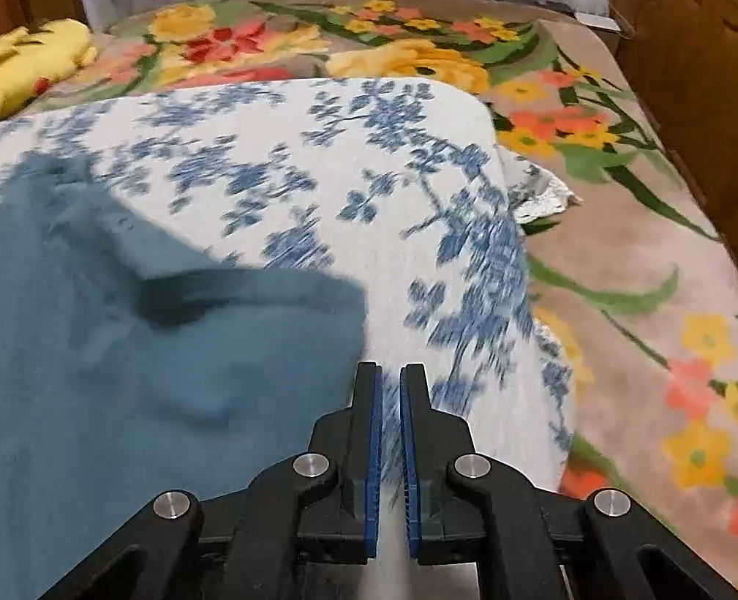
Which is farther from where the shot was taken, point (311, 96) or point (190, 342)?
point (311, 96)

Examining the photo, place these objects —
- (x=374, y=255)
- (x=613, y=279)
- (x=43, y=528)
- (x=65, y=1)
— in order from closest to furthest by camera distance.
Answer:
(x=43, y=528) → (x=374, y=255) → (x=613, y=279) → (x=65, y=1)

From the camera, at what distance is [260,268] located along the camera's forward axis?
6.82 inches

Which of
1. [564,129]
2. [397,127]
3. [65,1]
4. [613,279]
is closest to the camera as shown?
[397,127]

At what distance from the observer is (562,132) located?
0.700 meters

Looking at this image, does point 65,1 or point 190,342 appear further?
point 65,1

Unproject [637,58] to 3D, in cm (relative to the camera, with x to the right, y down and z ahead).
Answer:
(101.5, -90.3, 136.4)

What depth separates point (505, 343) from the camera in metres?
0.163

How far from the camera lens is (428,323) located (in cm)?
16.9

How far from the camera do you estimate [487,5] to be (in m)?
1.078

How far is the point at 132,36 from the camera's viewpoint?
0.980 m

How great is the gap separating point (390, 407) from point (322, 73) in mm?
807

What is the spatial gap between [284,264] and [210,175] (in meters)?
0.077

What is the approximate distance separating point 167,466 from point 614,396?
1.464 ft

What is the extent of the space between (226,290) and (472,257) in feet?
0.324

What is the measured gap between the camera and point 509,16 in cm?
103.0

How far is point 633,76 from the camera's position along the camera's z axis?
1.421m

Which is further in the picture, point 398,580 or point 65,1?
point 65,1

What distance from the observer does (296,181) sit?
0.218 meters

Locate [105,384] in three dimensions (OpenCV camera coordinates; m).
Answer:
(-0.098, 0.032, 0.150)

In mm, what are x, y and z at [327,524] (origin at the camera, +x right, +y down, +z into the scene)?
(-7, 37, 71)

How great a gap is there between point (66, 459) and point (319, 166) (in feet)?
0.573

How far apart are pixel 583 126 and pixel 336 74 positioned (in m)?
0.467
